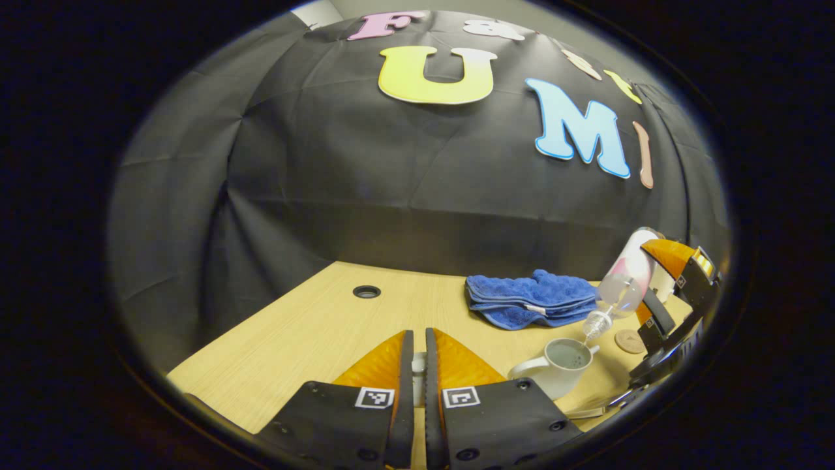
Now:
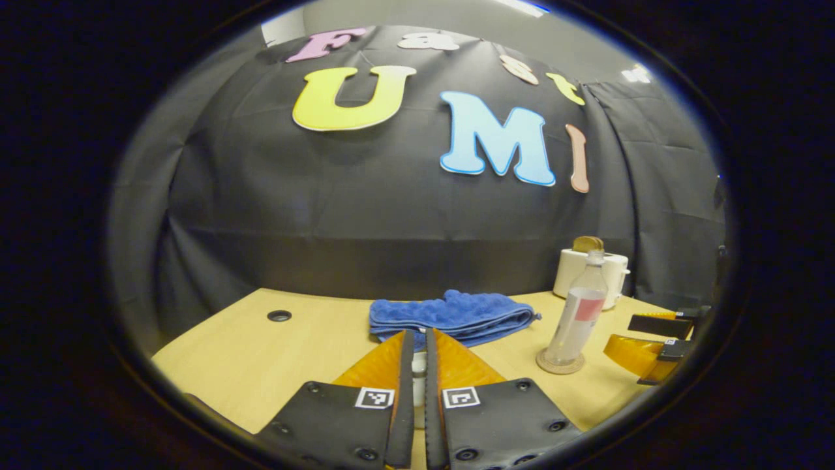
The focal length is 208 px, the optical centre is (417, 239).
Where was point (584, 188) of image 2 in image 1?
[650, 184]
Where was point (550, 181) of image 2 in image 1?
[626, 174]
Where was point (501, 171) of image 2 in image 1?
[587, 159]
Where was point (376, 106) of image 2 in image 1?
[469, 84]
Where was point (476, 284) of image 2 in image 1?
[557, 267]
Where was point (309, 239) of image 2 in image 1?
[403, 211]
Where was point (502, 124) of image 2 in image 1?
[583, 114]
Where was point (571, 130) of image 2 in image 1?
[637, 128]
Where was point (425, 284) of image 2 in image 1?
[509, 264]
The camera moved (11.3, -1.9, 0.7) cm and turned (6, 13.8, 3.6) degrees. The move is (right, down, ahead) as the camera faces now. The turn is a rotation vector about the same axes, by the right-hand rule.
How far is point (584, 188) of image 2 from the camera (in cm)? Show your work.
Same point in image 1: (650, 184)
Lens distortion: too large to triangulate
Depth: about 52.9 cm
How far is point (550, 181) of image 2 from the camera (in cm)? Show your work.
Same point in image 1: (626, 174)
Lens distortion: too large to triangulate
Depth: about 51.7 cm
